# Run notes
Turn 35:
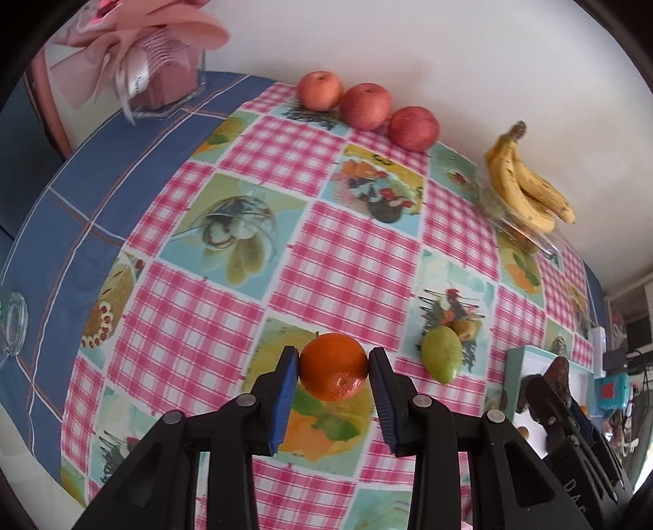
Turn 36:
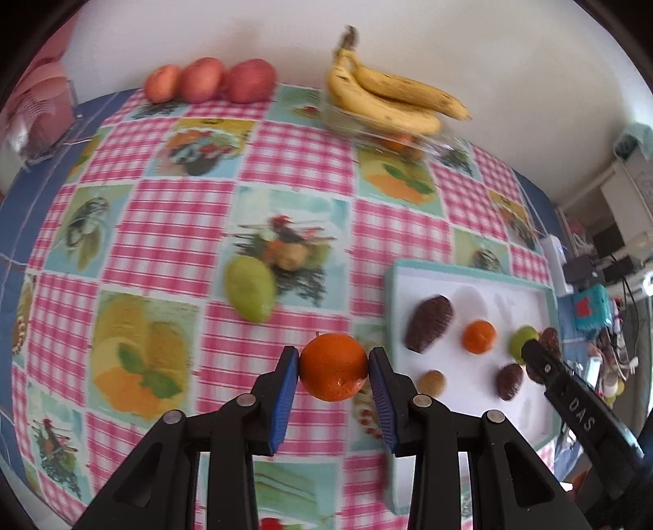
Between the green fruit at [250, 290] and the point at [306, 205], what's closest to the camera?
green fruit at [250, 290]
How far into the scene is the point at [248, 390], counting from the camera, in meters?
0.178
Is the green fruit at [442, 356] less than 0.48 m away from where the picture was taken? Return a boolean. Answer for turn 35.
true
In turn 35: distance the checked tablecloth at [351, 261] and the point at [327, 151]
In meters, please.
0.151
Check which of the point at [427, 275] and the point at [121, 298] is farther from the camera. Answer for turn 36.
point at [427, 275]
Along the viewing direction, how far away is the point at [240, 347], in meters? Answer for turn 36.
0.188
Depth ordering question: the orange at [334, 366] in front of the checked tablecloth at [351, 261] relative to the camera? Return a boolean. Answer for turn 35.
true
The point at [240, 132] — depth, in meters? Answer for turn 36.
0.254
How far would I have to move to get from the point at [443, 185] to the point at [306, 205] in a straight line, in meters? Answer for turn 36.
0.201
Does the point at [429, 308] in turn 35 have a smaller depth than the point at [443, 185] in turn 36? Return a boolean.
true
